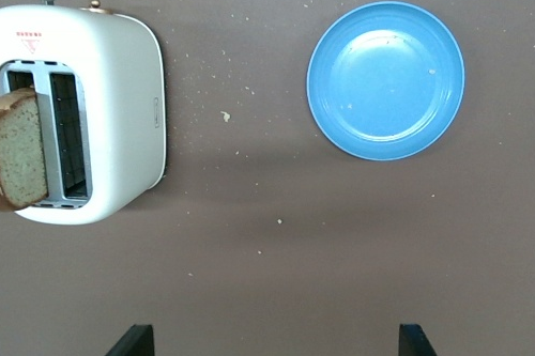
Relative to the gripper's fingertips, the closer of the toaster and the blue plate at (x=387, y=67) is the toaster.
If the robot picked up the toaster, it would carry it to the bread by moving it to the left in the frame.
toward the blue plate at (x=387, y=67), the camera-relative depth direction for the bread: farther
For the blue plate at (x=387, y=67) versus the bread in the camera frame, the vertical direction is up.
